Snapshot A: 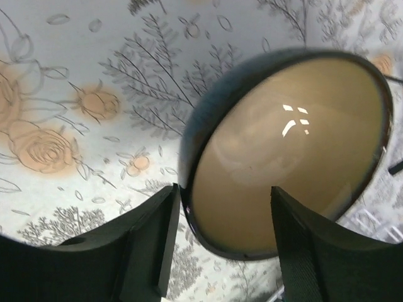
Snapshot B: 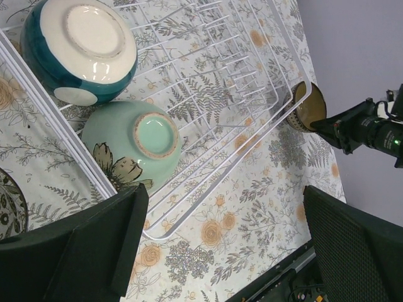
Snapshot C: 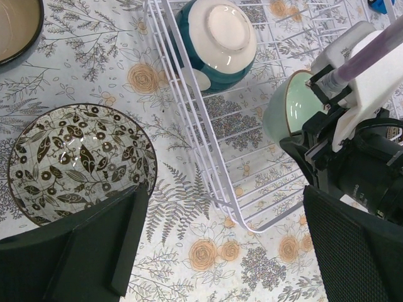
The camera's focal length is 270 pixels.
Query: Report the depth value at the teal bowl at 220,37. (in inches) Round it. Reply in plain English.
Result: 12 in, roughly.
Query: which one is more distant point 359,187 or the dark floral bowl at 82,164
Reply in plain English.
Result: I'd go with the dark floral bowl at 82,164.
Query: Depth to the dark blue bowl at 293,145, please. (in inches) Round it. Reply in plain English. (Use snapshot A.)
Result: The camera is 7 in from the dark blue bowl at 293,145.
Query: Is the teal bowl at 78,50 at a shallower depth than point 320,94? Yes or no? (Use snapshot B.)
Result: yes
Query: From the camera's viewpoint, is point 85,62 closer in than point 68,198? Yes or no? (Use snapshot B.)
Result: yes
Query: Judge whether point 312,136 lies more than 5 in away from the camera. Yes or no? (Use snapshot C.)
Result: yes
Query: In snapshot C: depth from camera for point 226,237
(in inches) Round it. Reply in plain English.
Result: Roughly 14 in.
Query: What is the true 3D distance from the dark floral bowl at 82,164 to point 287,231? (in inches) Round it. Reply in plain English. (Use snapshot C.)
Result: 12 in
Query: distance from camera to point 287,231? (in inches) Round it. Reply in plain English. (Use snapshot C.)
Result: Approximately 16 in.
